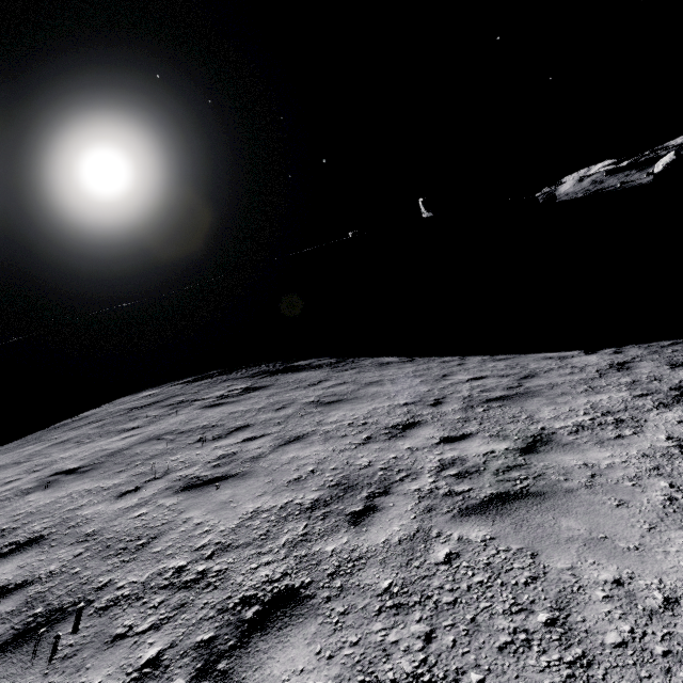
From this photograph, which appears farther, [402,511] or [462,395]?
[462,395]

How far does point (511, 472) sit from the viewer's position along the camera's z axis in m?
4.20

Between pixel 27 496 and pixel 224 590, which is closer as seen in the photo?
pixel 224 590

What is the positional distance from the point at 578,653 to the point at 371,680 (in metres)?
1.23

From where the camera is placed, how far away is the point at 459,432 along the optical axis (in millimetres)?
5754

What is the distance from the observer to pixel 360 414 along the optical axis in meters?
7.68

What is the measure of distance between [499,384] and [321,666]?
290 inches

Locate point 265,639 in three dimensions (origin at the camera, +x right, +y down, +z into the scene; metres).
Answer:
(-0.55, 2.15, 2.47)

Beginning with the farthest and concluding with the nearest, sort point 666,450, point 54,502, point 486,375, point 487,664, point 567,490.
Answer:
point 486,375 > point 54,502 > point 666,450 > point 567,490 > point 487,664

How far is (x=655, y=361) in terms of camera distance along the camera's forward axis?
8047mm

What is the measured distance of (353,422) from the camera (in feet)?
23.7

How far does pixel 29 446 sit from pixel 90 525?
1026 cm

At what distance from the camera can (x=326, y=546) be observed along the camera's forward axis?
11.0 feet

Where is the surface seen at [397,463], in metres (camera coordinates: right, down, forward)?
(0.81, 1.78, 4.96)

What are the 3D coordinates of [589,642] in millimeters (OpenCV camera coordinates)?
(1496, 1817, 2059)

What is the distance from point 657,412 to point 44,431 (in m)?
19.8

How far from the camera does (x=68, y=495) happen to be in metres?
5.95

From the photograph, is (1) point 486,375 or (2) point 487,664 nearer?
(2) point 487,664

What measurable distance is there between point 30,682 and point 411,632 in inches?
110

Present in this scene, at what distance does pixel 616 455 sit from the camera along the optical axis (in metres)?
4.18

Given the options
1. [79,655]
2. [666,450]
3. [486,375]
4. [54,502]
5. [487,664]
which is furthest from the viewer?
[486,375]

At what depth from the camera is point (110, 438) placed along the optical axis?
9.52 m

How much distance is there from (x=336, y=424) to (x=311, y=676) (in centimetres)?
513
